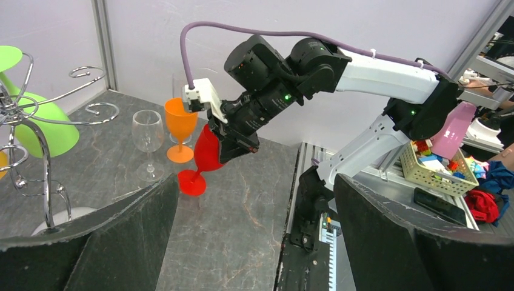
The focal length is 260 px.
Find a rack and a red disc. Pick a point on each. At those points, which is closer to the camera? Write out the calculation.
Rack: pixel (15, 117), depth ≈ 31.7 cm
Red disc: pixel (191, 187), depth ≈ 60.6 cm
Depths: 31.7 < 60.6
Answer: rack
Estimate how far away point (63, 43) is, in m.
0.723
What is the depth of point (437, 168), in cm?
90.8
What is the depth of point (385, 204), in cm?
9.7
